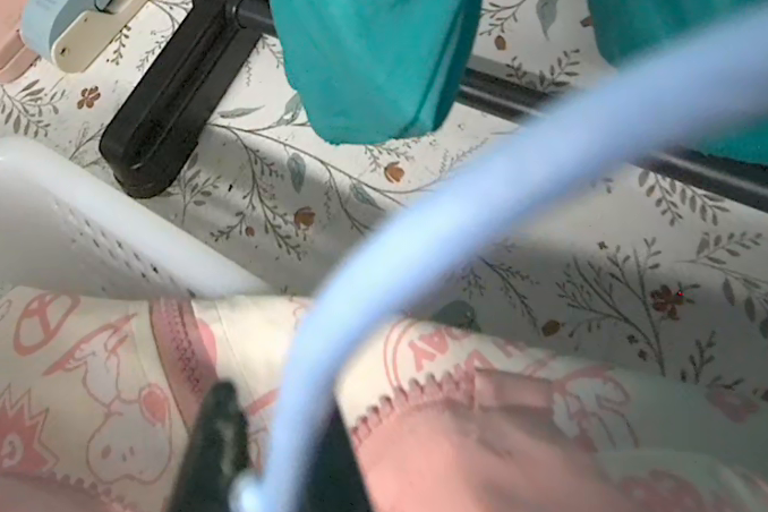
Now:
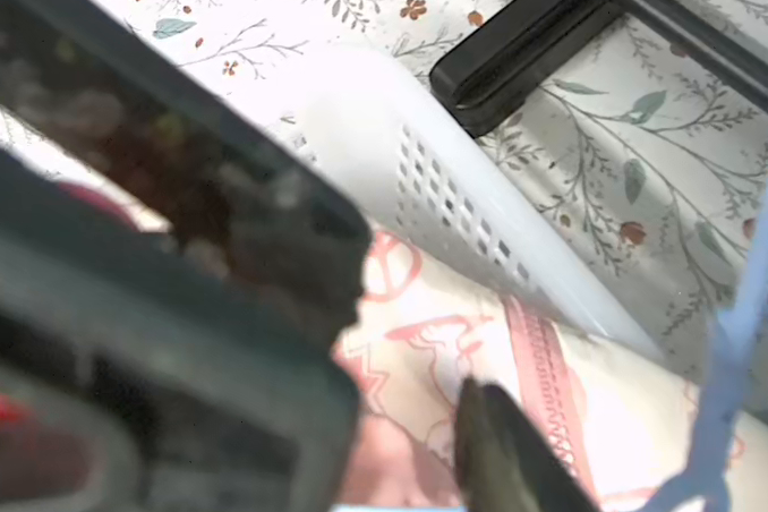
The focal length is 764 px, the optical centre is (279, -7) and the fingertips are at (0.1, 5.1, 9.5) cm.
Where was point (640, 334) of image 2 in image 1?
[259, 282]
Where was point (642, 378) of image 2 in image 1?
[264, 310]
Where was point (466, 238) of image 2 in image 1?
[135, 277]
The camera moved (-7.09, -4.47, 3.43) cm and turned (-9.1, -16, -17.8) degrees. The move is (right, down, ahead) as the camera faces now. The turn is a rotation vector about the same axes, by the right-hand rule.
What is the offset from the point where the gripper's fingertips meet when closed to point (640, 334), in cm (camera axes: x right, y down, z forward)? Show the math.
Same point in image 1: (259, 282)
Lens distortion: small
Without the rotation = (259, 282) rotated by (9.1, 16, 17.8) degrees = (401, 168)
Disparity in x = 401 - 640 = -239 px
Pixels from centre = 401 - 279 = 122 px
Depth = (focal length * move right - pixels from centre * move ahead) / disparity = (764 * (-7.09) - 122 * 3.43) / (-239) = (-5416.76 - 418.46) / (-239) = -5835.22 / (-239) = 24.4 cm
Right of the camera ≈ 11.6 cm
Down from the camera ≈ 10.2 cm
Offset = (right, down, depth) - fingertips = (11.6, 10.2, 24.4) - (0.1, 5.1, 9.5) = (11.5, 5.1, 14.9) cm
Between the fingers? no
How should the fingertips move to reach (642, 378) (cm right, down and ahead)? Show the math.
Same point in image 1: (264, 310)
Lens distortion: small
Without the rotation = (264, 310) rotated by (9.1, 16, 17.8) degrees = (398, 194)
Disparity in x = 398 - 642 = -244 px
Pixels from centre = 398 - 279 = 119 px
Depth = (focal length * move right - pixels from centre * move ahead) / disparity = (764 * (-7.09) - 119 * 3.43) / (-244) = (-5416.76 - 408.17) / (-244) = -5824.93 / (-244) = 23.9 cm
Right of the camera ≈ 11.4 cm
Down from the camera ≈ 11.3 cm
Offset = (right, down, depth) - fingertips = (11.4, 11.3, 23.9) - (0.1, 5.1, 9.5) = (11.3, 6.2, 14.4) cm
Between the fingers? no
